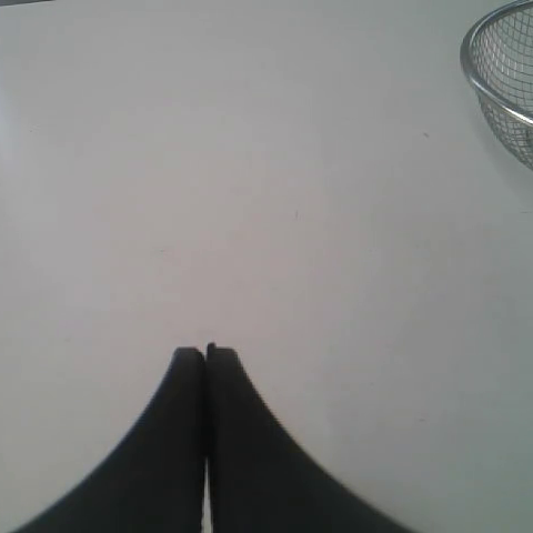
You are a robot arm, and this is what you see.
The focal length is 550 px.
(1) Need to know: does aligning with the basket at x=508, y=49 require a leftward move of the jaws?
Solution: No.
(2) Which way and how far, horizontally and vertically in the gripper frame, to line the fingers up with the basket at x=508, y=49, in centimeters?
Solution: Shift 21.4 centimeters to the right and 6.2 centimeters up.
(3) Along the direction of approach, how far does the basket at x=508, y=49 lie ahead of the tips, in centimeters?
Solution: It's 30.5 centimeters.
